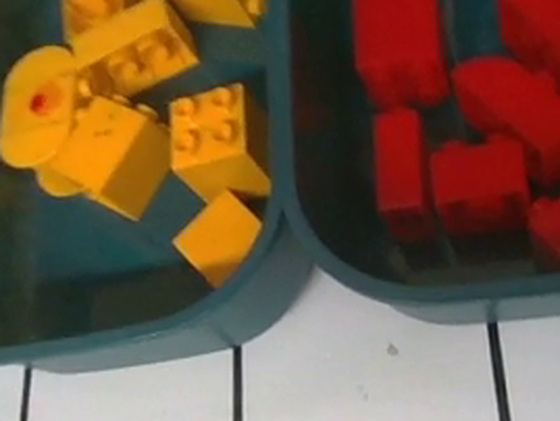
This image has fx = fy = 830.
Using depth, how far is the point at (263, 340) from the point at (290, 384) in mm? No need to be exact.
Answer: 22 millimetres
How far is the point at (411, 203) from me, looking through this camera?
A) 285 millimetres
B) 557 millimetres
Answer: A)
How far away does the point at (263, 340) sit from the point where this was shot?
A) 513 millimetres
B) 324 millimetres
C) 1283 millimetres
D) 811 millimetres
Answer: B)
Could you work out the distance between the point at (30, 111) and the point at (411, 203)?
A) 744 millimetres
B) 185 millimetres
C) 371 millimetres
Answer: B)
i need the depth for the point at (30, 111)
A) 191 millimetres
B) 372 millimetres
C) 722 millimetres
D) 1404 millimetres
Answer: B)
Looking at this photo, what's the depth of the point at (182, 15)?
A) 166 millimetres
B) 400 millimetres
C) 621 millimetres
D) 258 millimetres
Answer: B)
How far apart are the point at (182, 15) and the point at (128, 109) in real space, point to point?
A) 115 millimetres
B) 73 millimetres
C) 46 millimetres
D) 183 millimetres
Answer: B)
